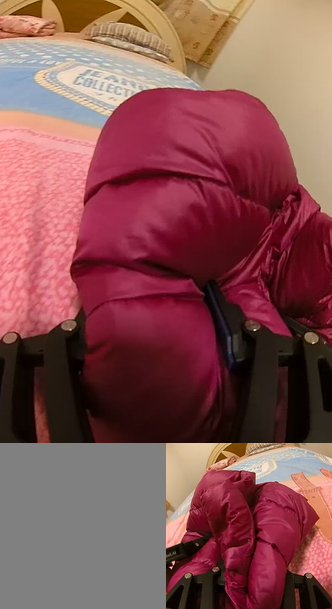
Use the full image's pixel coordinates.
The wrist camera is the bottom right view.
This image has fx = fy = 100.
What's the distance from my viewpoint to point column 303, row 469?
roughly 26.0 centimeters
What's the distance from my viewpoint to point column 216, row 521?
roughly 9.4 centimeters
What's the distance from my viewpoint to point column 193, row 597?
roughly 4.7 centimeters
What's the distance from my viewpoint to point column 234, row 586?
roughly 6.3 centimeters
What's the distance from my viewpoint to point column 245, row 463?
roughly 69.0 centimeters
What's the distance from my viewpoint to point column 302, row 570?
roughly 8.9 centimeters
